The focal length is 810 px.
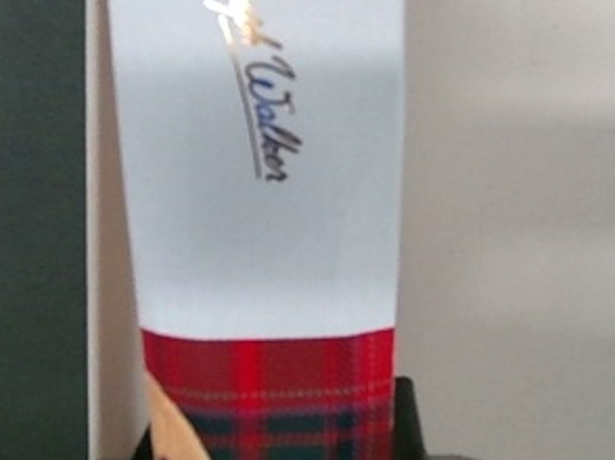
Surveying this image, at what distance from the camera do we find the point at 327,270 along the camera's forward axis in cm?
11.6

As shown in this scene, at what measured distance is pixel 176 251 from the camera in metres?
0.116

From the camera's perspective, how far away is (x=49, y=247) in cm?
21.7

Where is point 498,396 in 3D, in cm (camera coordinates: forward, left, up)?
(22.8, -5.3, -4.6)

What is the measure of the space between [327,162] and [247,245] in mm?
16

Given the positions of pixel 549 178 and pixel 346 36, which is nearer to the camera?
pixel 346 36

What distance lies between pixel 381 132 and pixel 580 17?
0.112m

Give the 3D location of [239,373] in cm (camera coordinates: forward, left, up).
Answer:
(12.0, 1.0, -2.0)

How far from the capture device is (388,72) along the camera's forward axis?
0.108 m

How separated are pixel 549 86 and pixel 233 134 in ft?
0.388

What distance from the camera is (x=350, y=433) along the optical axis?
12.2 cm

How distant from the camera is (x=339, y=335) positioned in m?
0.118

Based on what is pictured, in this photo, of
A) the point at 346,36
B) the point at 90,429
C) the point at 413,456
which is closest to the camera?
the point at 346,36

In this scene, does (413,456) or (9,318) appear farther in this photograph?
(9,318)

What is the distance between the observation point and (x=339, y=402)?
12.0cm

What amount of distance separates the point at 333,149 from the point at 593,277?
0.431 ft

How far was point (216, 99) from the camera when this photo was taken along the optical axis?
0.361 feet

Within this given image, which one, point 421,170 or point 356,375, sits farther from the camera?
point 421,170

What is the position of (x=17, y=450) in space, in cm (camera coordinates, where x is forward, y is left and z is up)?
(23.4, 8.0, -6.0)

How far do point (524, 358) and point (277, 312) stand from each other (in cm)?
12.6

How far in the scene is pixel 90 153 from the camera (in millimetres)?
207

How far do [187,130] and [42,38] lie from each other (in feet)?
0.352

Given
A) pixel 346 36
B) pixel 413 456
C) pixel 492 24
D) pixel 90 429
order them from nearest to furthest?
pixel 346 36 < pixel 413 456 < pixel 492 24 < pixel 90 429
